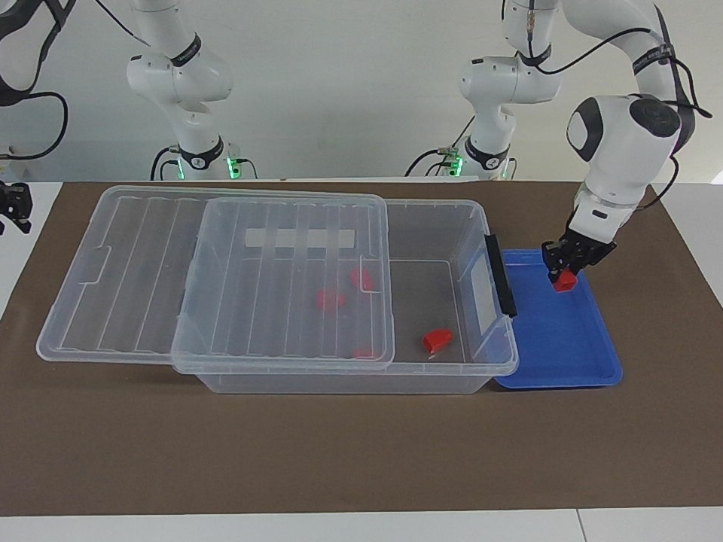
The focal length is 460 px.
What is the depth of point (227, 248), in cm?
88.8
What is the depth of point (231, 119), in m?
1.813
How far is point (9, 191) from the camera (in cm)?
69.5
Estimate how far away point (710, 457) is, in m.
0.852
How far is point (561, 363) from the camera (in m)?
0.946
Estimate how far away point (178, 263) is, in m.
0.863
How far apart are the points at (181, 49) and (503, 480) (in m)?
1.096
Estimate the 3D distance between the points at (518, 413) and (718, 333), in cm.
50.9
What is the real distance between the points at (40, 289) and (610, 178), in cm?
113.9
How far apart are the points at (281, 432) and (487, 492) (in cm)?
38.1
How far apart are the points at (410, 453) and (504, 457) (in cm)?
17.0
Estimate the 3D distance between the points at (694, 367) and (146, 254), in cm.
111.8
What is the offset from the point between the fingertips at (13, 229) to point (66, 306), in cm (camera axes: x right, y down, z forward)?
8.3, 13.2, 1.0
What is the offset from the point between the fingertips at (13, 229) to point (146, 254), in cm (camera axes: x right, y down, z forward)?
19.2, 4.1, 7.4
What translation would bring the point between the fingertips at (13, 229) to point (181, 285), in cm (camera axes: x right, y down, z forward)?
26.4, 9.7, 5.6
